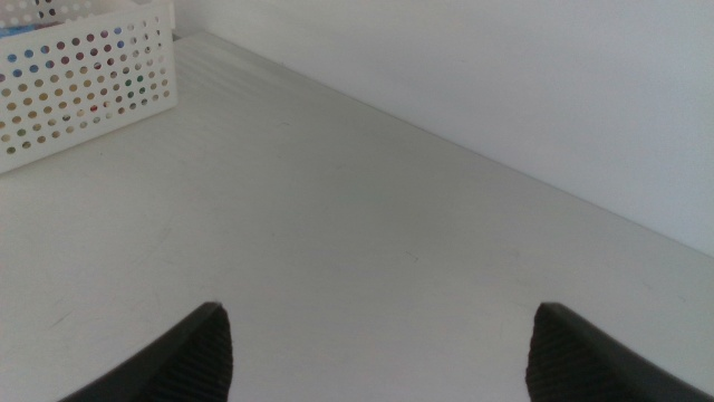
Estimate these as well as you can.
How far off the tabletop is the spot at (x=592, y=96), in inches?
Its height is 4.7 inches.
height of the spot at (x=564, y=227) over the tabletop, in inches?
It's 0.0 inches up.
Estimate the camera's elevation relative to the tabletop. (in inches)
It's 14.3 inches up.
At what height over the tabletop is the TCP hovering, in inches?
The drop is 10.4 inches.
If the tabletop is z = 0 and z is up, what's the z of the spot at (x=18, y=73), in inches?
It's 4.2 inches up.
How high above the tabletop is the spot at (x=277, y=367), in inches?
Its height is 0.0 inches.
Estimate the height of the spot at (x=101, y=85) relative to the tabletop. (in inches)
It's 2.5 inches up.
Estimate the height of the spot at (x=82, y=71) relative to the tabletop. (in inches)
It's 3.5 inches up.
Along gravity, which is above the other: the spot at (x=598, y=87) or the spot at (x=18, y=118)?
The spot at (x=598, y=87) is higher.
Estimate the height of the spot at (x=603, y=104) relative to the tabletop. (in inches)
It's 4.5 inches up.
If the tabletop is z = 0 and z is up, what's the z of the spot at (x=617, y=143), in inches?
It's 3.1 inches up.
